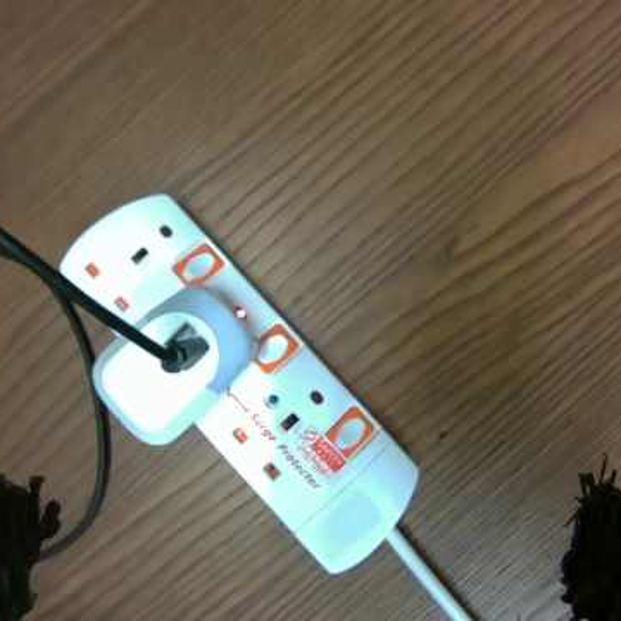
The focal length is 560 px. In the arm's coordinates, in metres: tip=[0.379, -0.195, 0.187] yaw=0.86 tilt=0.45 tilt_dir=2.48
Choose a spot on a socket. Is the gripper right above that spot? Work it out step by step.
Socket: at (280, 430)
Where the gripper would land: (321, 387)
Gap right in the picture ≈ -0.020 m
Gap up in the picture ≈ -0.020 m
Picture right, in the arm's axes = (cos(yaw), sin(yaw)) = (cos(0.86), sin(0.86)) = (0.652, 0.758)
Picture up, in the arm's axes = (-sin(yaw), cos(yaw)) = (-0.758, 0.652)
Move = gap right × picture right + gap up × picture up = -0.020 × (0.652, 0.758) + (-0.020) × (-0.758, 0.652) = (0.002, -0.028) m
New position = tip + move = (0.379, -0.195) + (0.002, -0.028) = (0.381, -0.223) m
Distance to move = √(0.002² + (-0.028)²) = 0.028 m
Lined up (within 0.02 m)? 0.028 ≥ 0.02, so no
